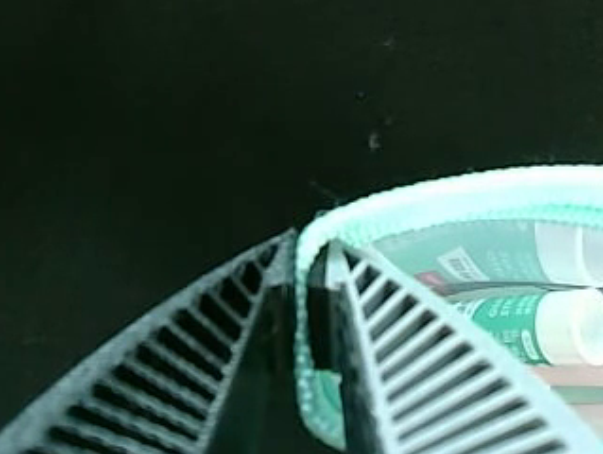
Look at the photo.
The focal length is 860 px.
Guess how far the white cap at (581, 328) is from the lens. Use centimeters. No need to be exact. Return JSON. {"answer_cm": 17}
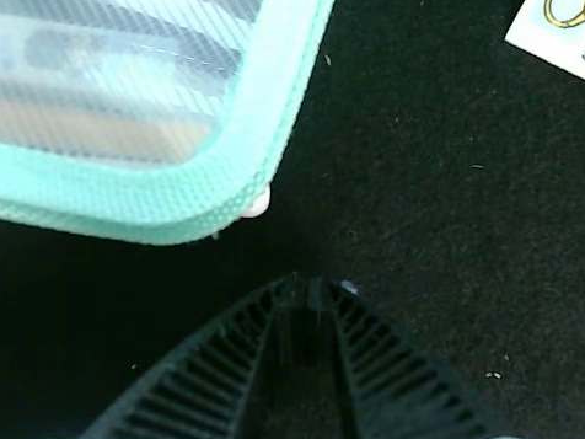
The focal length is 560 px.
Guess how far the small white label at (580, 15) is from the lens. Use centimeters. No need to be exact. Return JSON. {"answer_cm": 15}
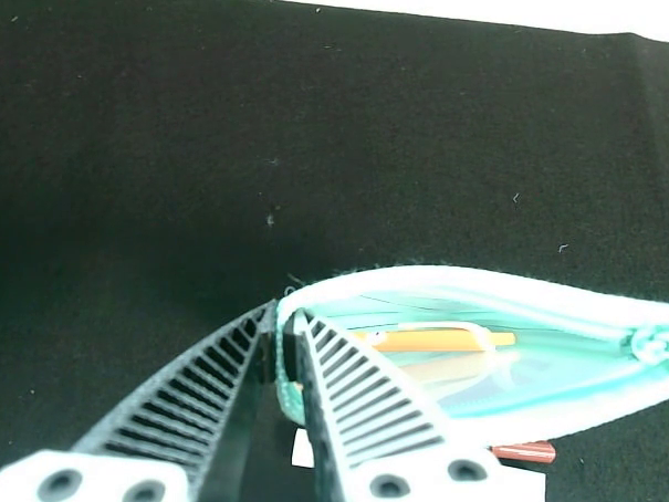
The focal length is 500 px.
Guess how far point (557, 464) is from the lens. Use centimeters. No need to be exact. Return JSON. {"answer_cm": 30}
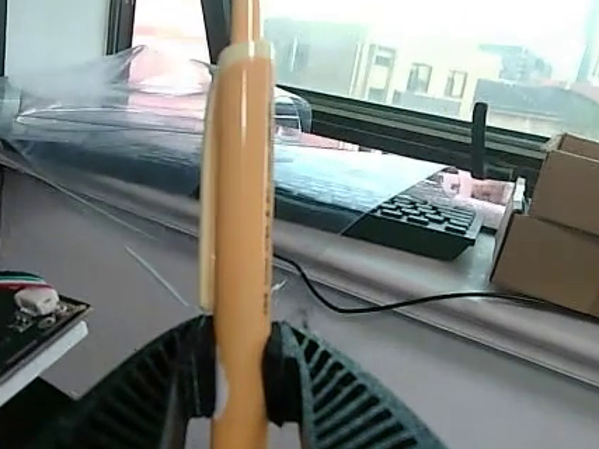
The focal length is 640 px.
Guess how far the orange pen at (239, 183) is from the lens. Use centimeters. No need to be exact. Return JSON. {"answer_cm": 13}
